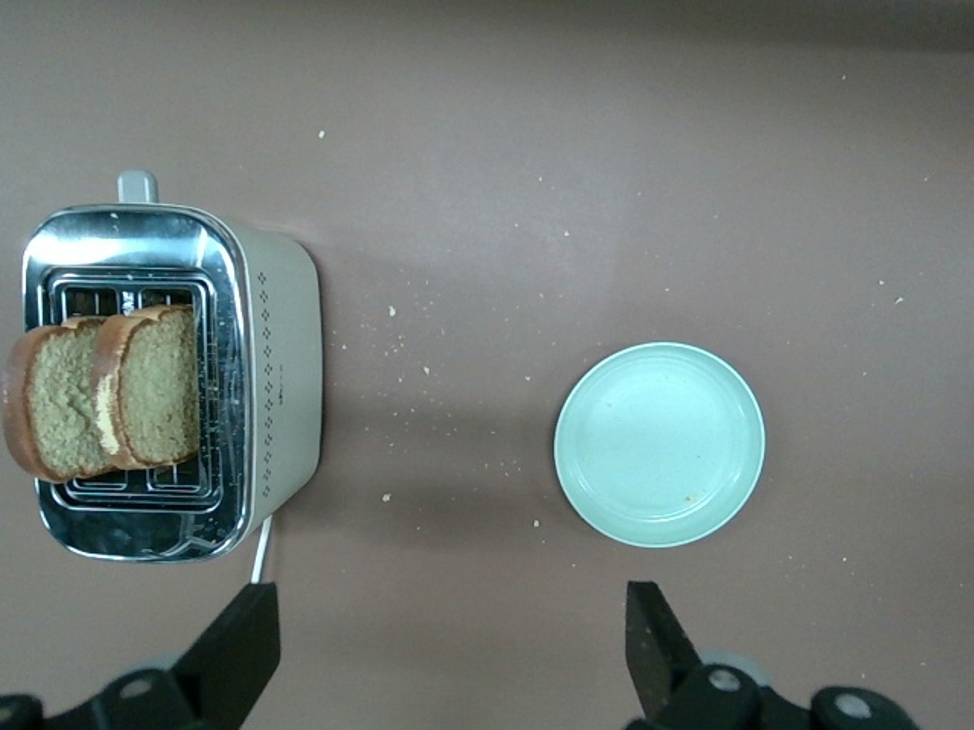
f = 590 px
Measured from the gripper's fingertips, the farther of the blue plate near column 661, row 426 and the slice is the blue plate.
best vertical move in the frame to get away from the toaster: down
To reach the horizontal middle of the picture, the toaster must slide right.
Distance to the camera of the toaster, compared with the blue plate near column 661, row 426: closer.
